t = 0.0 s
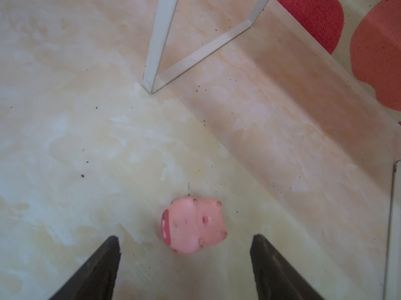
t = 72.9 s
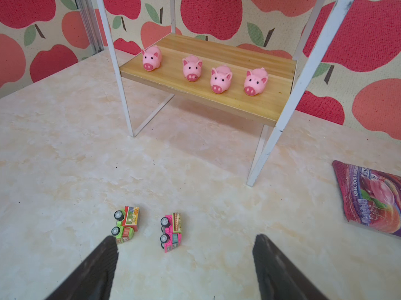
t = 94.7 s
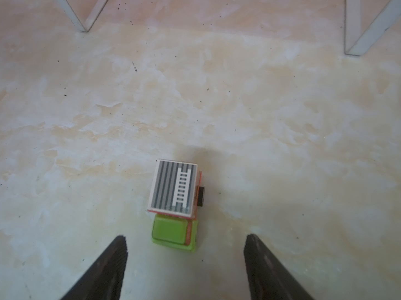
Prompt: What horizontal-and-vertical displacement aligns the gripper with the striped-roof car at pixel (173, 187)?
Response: 0.6 cm left and 1.4 cm up, then it's aligned.

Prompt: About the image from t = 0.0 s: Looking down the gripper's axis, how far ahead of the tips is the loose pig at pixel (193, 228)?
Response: Around 1.4 cm forward.

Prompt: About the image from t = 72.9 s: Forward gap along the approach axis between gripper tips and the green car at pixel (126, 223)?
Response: 14.3 cm along the approach axis.

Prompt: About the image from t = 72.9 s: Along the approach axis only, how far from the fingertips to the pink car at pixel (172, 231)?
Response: Roughly 13.4 cm ahead of the tips.

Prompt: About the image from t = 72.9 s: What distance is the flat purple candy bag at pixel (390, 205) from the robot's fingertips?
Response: 41.2 cm, roughly.

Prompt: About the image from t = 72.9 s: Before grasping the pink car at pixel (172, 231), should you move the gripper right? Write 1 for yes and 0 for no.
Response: 0

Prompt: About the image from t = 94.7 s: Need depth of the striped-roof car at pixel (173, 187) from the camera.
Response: That's 10.9 cm.

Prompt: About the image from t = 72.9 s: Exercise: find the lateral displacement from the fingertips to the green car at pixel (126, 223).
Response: 8.9 cm left, roughly.

